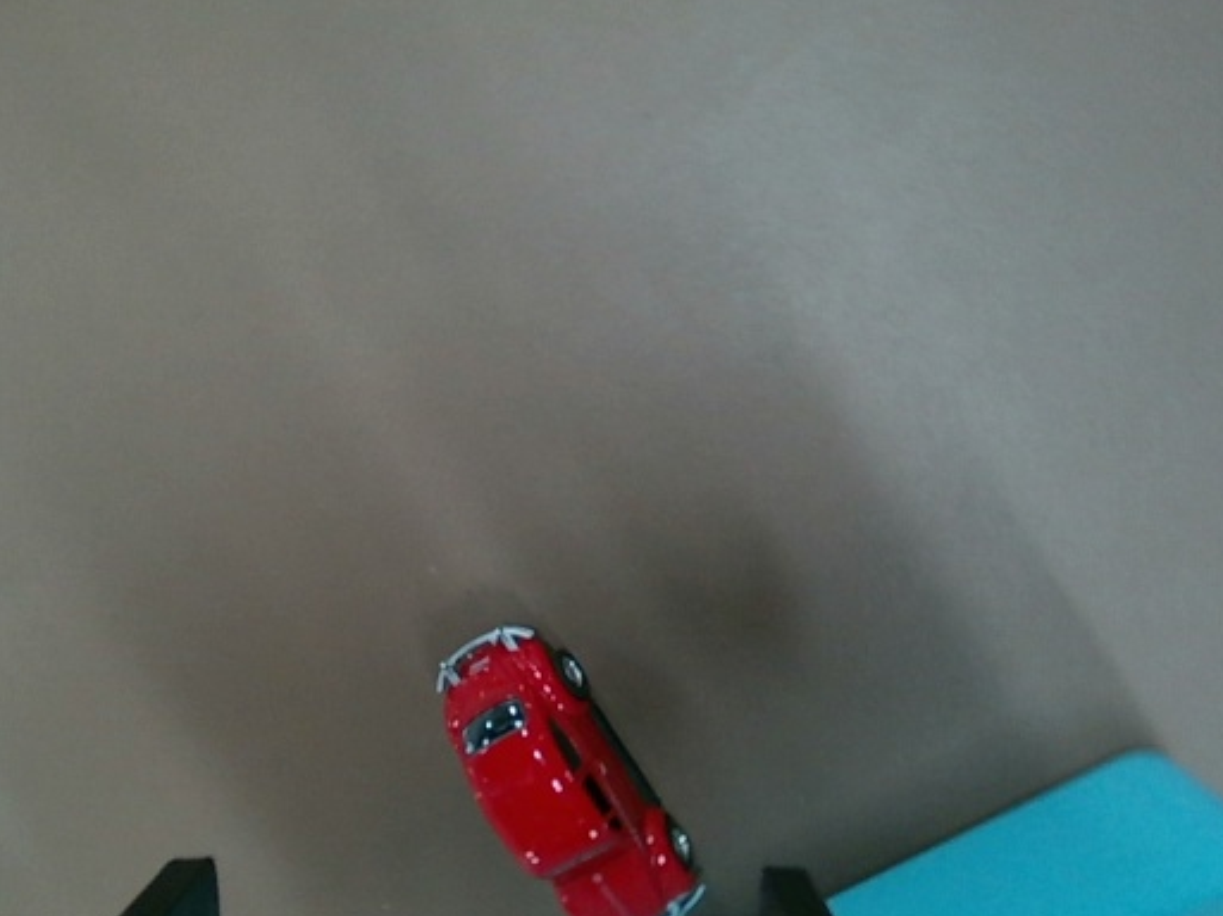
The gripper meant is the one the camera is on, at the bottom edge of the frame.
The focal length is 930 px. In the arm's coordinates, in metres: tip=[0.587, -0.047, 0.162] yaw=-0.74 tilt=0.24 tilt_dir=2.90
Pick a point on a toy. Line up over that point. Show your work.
Toy: pixel (561, 788)
Spot straight below the gripper: (623, 619)
Offset right in the image: about -0.012 m
Offset up in the image: about -0.040 m
Image right, in the arm's axes = (cos(yaw), sin(yaw)) = (cos(-0.74), sin(-0.74)) = (0.738, -0.674)
Image up, in the arm's axes = (-sin(yaw), cos(yaw)) = (0.674, 0.738)
Move = offset right * image right + offset up * image up = -0.012 * (0.738, -0.674) + (-0.040) * (0.674, 0.738) = (-0.036, -0.021) m
Goal = tip + move = (0.587, -0.047) + (-0.036, -0.021) = (0.551, -0.068) m
Distance to move = sqrt((-0.036)^2 + (-0.021)^2) = 0.042 m
Lined up before moving (within 0.02 m)? 0.042 >= 0.02, so no
